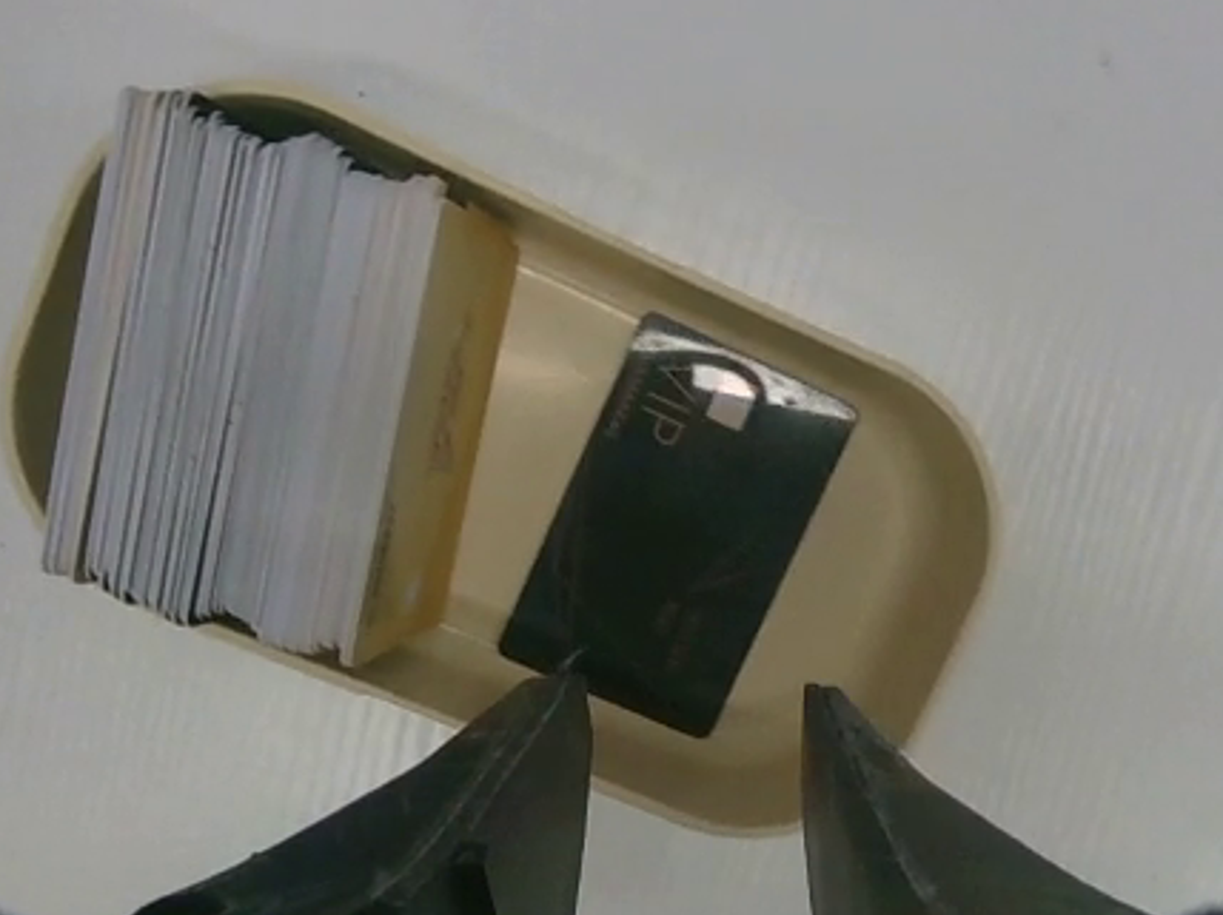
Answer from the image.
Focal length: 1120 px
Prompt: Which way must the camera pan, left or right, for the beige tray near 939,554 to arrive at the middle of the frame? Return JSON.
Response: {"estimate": "right"}

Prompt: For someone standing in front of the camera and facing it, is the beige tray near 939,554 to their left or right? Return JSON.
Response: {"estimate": "left"}

